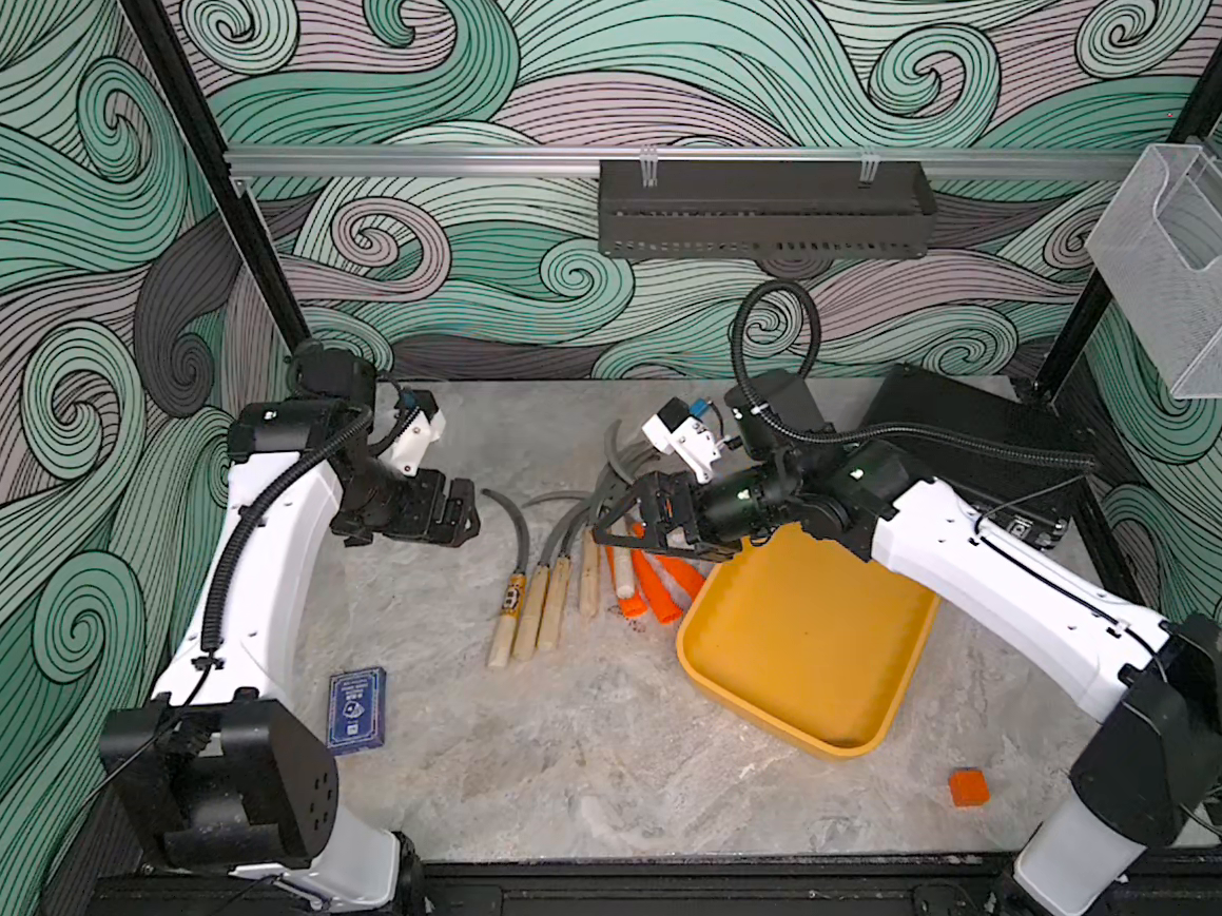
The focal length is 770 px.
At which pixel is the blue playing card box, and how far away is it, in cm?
(357, 697), 88.4 cm
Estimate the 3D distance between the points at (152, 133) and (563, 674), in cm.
78.3
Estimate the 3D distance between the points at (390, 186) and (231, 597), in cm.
71.0
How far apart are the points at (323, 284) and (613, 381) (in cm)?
46.5
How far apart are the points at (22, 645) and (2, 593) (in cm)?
5.6
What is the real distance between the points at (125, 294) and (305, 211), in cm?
28.4
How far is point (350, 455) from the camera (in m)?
0.575
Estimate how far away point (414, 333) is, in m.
1.200
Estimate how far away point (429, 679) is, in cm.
91.8
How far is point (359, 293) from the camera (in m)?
1.150
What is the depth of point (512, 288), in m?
1.151
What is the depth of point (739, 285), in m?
1.150
